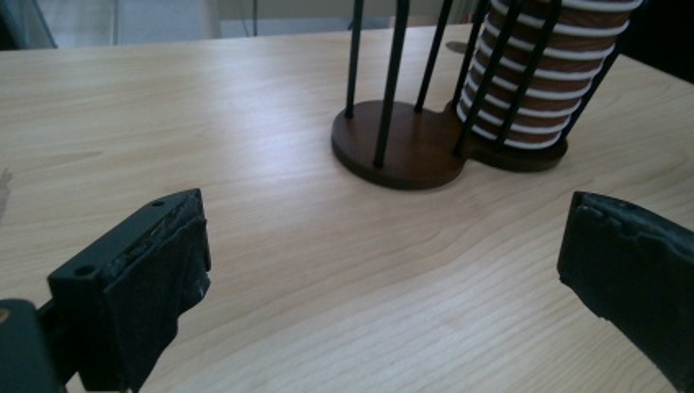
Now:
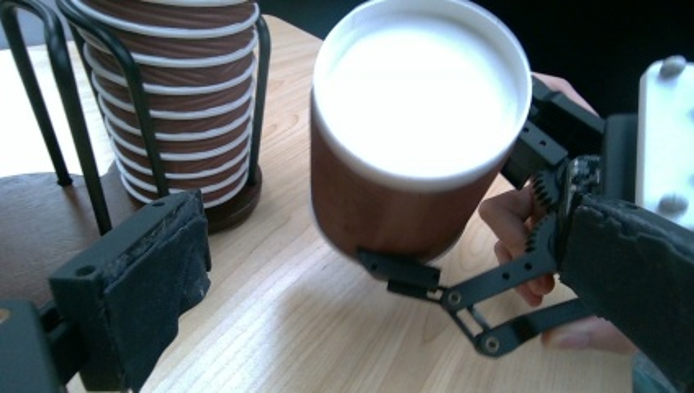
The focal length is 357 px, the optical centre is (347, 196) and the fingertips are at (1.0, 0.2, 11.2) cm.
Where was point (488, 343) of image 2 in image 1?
out of view
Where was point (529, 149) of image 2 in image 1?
out of view
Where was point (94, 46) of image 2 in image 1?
[495, 6]
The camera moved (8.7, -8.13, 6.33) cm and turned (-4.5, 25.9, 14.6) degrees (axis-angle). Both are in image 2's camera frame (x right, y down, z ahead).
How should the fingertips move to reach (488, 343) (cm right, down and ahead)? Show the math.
In image 1: out of view, so can't triangulate
Depth by eye ≈ 14.9 cm
Right of the camera = (x - centre x) · depth / focal length = (488 - 347) · 14.9 / 357 = 5.9 cm
Down from the camera = (y - centre y) · depth / focal length = (343 - 196) · 14.9 / 357 = 6.1 cm
Offset = (right, down, depth) - fingertips = (5.9, 6.1, 14.9) - (1.0, 0.2, 11.2) = (4.9, 5.9, 3.7) cm
Is that point where the fingertips would close? no
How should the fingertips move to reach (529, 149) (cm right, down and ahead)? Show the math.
In image 1: out of view, so can't triangulate
Depth by eye ≈ 16.9 cm
Right of the camera = (x - centre x) · depth / focal length = (529 - 347) · 16.9 / 357 = 8.6 cm
Down from the camera = (y - centre y) · depth / focal length = (149 - 196) · 16.9 / 357 = -2.2 cm
Offset = (right, down, depth) - fingertips = (8.6, -2.2, 16.9) - (1.0, 0.2, 11.2) = (7.6, -2.4, 5.7) cm
Is that point where the fingertips would close? no
